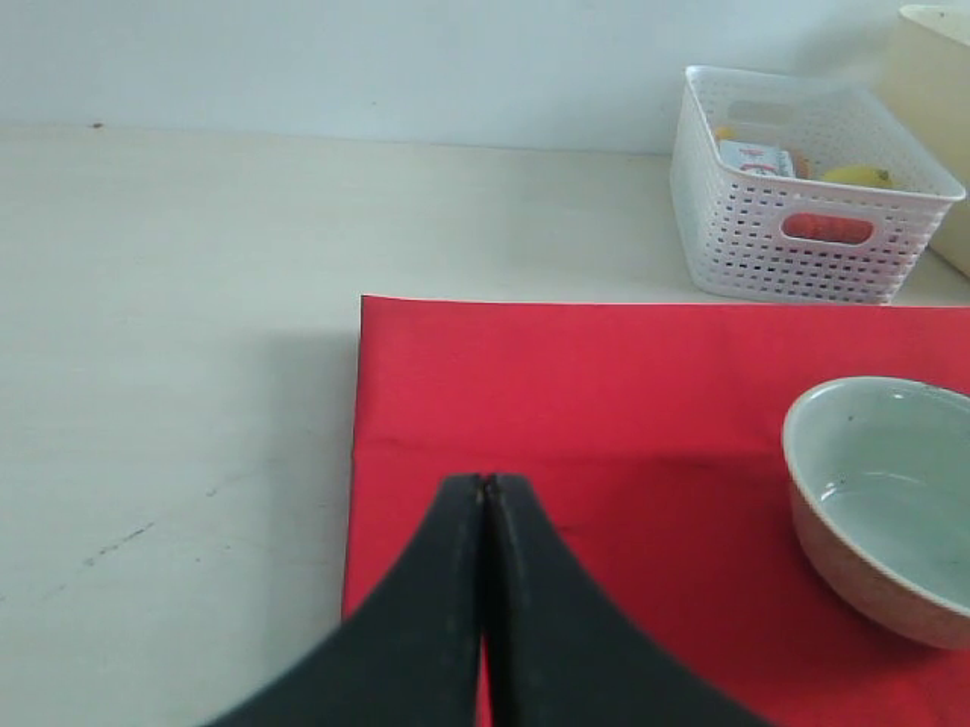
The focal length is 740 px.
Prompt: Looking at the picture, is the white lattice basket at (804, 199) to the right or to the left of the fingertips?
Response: right

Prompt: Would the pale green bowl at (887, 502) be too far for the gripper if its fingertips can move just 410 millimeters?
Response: nope

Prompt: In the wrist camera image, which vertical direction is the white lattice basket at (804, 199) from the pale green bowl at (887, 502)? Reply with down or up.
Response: up

